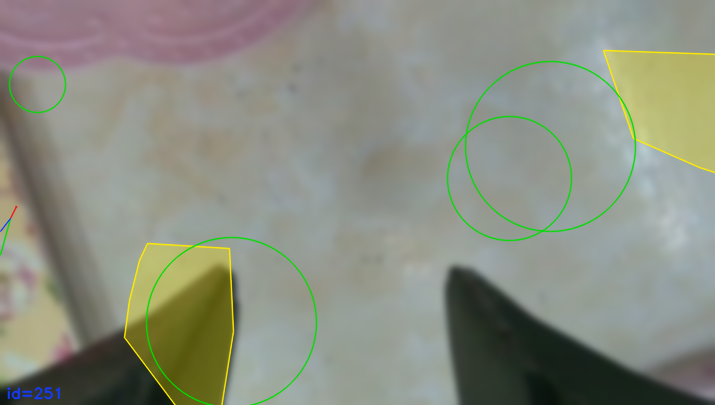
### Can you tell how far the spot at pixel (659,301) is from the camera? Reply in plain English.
Estimated at 241 millimetres.

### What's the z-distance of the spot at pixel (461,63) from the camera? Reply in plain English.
It's 232 millimetres away.

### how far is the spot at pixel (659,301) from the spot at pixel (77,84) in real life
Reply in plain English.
It's about 248 millimetres.

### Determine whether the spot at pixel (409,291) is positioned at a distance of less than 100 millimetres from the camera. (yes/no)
No.

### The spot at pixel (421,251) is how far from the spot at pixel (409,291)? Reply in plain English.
Best guess: 17 millimetres.

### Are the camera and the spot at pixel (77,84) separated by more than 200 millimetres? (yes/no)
Yes.

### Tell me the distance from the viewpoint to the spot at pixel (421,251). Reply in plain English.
251 millimetres or so.

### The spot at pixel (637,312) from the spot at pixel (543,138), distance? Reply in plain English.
Close to 78 millimetres.

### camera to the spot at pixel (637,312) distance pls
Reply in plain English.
Close to 243 millimetres.

